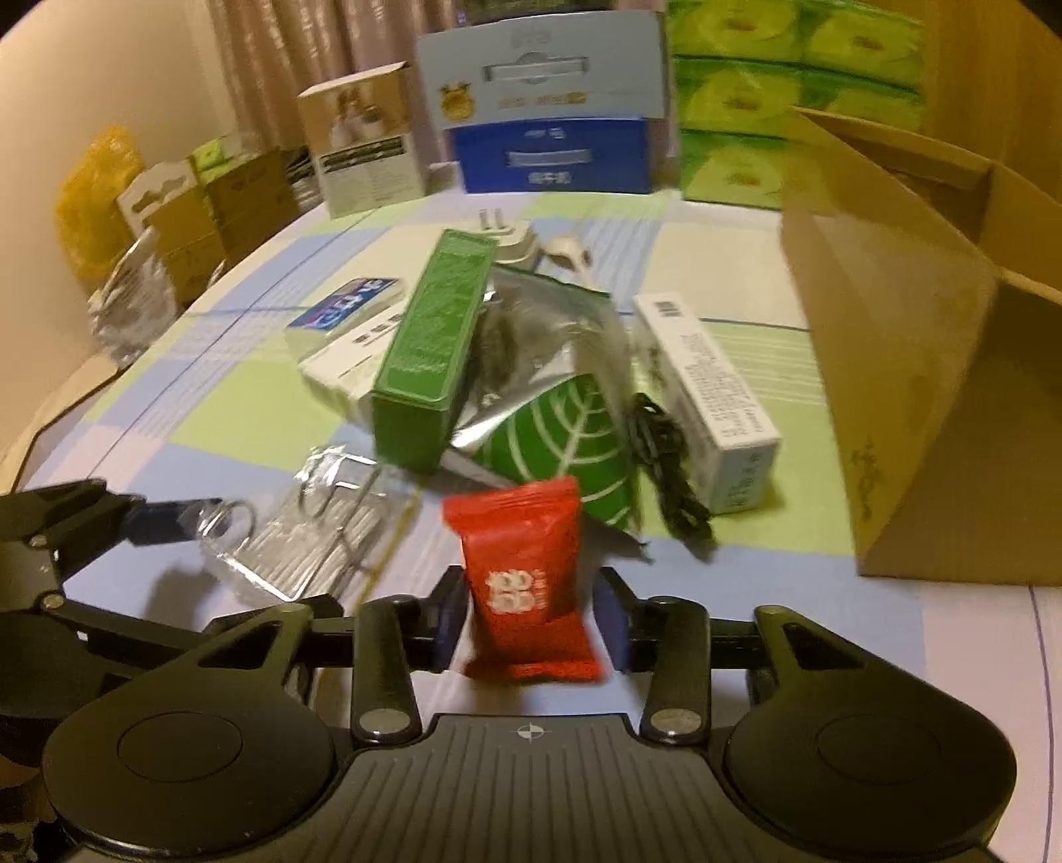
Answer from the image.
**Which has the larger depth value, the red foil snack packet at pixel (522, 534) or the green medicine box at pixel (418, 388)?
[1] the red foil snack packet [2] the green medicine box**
[2]

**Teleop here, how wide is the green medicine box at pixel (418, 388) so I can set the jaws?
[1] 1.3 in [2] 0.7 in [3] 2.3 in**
[1]

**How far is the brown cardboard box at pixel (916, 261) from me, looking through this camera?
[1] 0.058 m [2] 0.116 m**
[2]

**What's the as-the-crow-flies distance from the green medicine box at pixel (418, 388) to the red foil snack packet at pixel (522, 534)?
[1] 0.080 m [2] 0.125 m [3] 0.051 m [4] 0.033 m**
[1]

